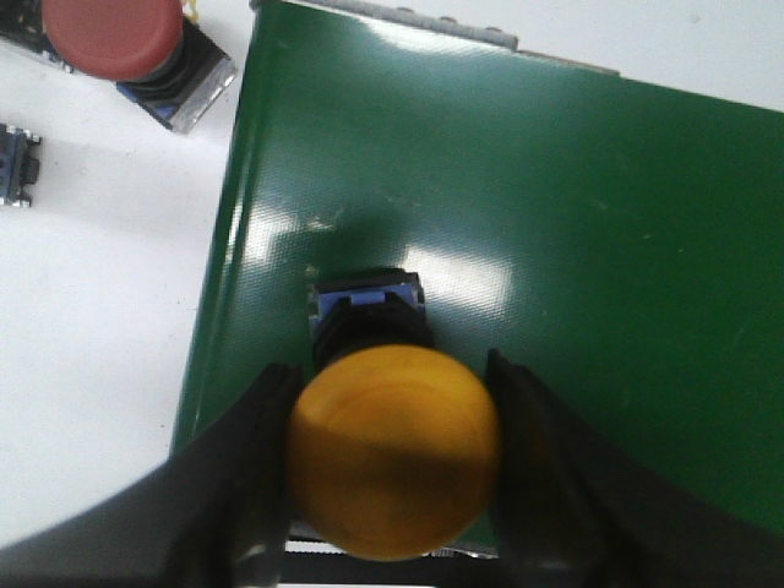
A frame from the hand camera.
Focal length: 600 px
Question: What's the grasp width for the yellow button at (393, 452)? [cm] Digits only.
Answer: 3.8

